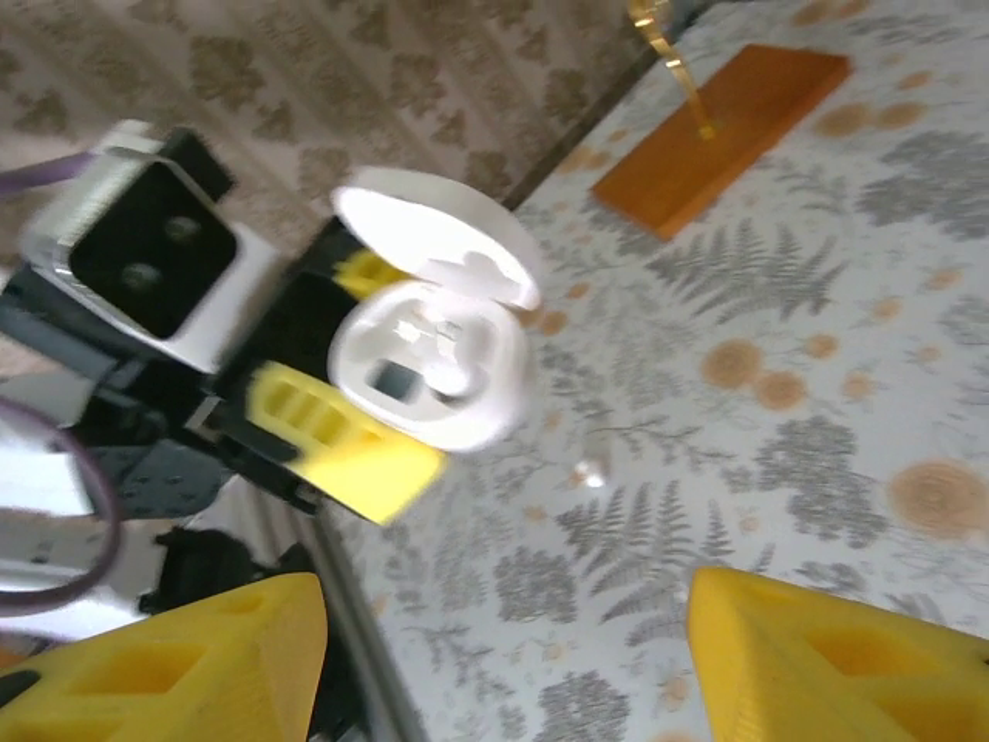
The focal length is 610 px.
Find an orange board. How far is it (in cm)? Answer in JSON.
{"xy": [770, 85], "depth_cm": 53.7}
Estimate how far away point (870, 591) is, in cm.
29.8
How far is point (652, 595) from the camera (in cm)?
36.0
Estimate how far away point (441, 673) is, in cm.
41.3
